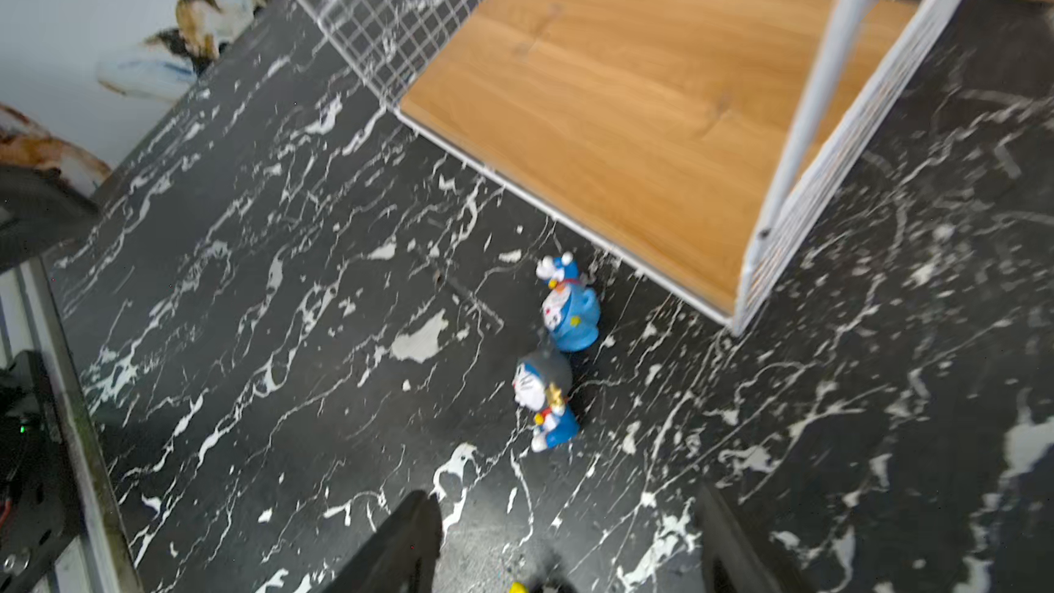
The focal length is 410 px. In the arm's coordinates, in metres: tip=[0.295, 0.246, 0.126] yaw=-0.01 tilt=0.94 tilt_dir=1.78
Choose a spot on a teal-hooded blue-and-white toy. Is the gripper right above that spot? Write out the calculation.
Teal-hooded blue-and-white toy: at (571, 313)
Going straight down, the gripper lands at: (637, 498)
Offset right in the picture ≈ -0.023 m
Offset up in the picture ≈ 0.076 m
Picture right, in the arm's axes = (cos(yaw), sin(yaw)) = (cos(-0.01), sin(-0.01)) = (1.000, -0.010)
Picture up, in the arm's axes = (-sin(yaw), cos(yaw)) = (0.010, 1.000)
Move = offset right * picture right + offset up * picture up = -0.023 * (1.000, -0.010) + 0.076 * (0.010, 1.000) = (-0.022, 0.076) m
Target = tip + move = (0.295, 0.246) + (-0.022, 0.076) = (0.273, 0.322) m
Distance to move = sqrt((-0.022)^2 + 0.076^2) = 0.079 m
Lined up (within 0.02 m)? 0.079 >= 0.02, so no
